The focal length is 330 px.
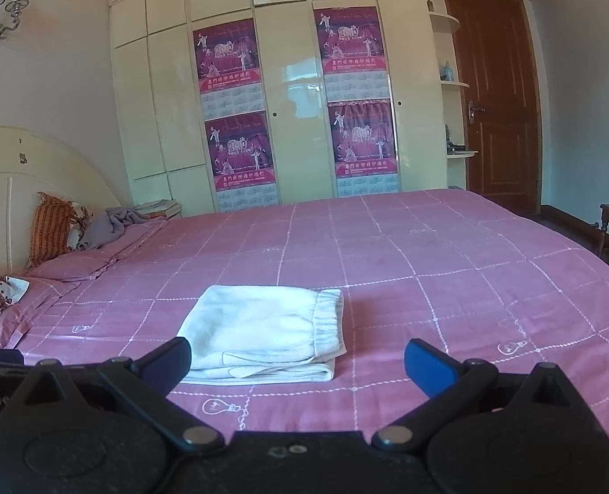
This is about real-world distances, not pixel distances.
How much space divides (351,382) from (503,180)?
9.054 ft

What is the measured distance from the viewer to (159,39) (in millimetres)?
1706

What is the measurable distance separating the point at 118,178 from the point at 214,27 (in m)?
1.16

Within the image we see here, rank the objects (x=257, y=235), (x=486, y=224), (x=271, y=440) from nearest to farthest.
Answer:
1. (x=271, y=440)
2. (x=486, y=224)
3. (x=257, y=235)

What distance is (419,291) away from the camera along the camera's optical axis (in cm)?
64.9

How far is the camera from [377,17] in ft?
5.48

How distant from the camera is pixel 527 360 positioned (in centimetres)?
40.0

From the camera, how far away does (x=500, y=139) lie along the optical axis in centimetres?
236.9

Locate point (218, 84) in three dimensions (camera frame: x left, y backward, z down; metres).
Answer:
(0.532, -1.839, -1.020)

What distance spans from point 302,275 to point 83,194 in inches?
54.56

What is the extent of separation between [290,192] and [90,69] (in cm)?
155.4

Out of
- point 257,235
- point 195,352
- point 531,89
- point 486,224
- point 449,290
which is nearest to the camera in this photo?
point 195,352

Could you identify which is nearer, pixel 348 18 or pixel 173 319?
pixel 173 319

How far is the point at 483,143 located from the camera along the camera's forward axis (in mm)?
2387

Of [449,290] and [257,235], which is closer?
[449,290]

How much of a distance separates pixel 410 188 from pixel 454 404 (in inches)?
84.21

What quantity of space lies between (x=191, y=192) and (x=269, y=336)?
69.92 inches

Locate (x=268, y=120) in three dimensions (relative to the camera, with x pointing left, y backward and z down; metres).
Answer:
(0.218, -1.924, -0.781)

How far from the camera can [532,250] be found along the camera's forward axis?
707 mm

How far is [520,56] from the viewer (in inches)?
81.81

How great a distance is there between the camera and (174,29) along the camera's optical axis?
1687 millimetres

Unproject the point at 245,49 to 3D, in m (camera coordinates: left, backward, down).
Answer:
(0.354, -1.763, -1.224)
